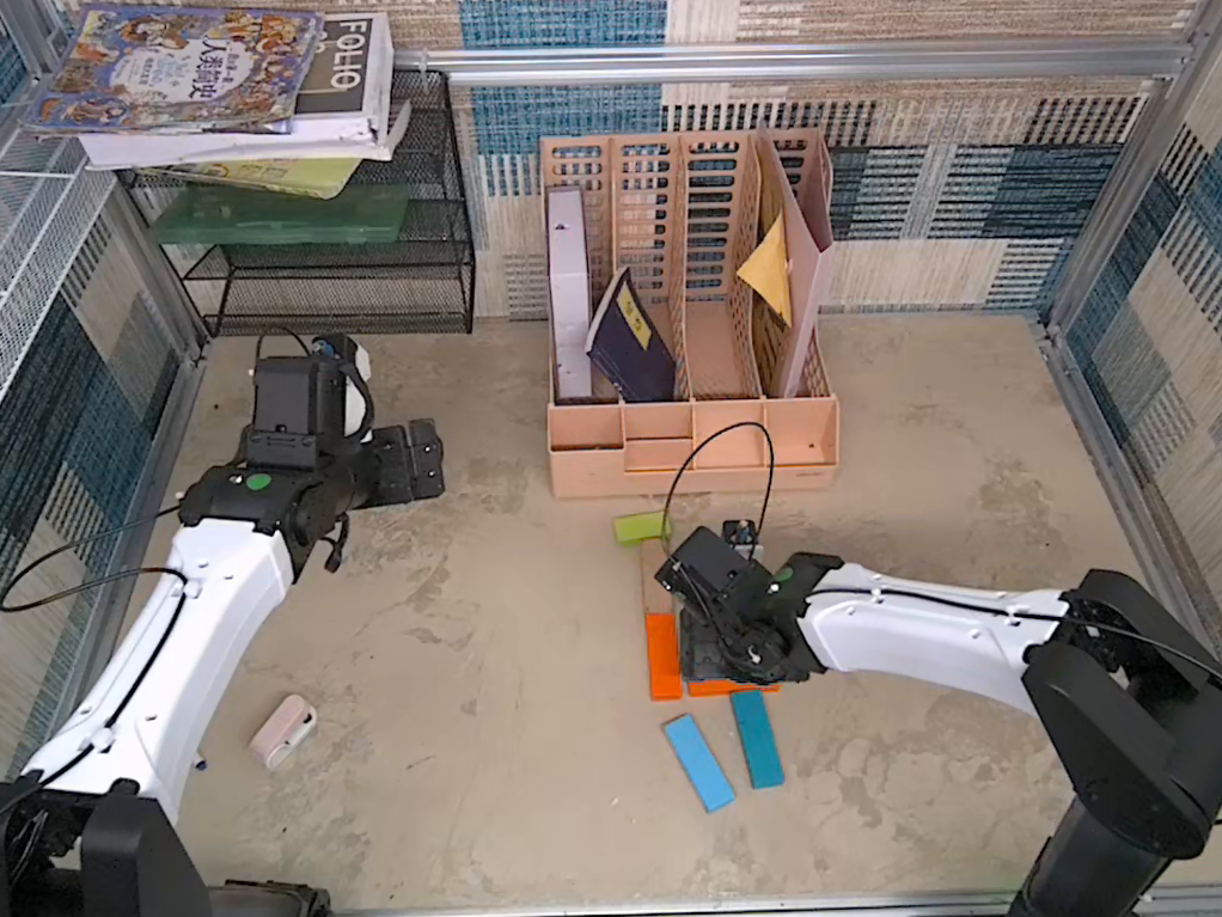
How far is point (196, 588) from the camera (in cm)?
51.4
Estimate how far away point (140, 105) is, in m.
0.796
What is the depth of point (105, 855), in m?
0.400
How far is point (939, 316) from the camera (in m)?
1.277
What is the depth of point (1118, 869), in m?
0.553
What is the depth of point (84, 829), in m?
0.438
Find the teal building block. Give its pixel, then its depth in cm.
(750, 710), 89.7 cm
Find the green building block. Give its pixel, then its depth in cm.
(631, 524), 103.4 cm
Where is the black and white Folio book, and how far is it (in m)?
(349, 104), 0.810 m
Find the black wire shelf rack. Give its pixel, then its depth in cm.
(385, 242), 95.5 cm
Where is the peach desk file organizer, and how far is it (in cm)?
(685, 338), 119.1 cm
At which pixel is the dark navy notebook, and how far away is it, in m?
(629, 340), 1.080 m
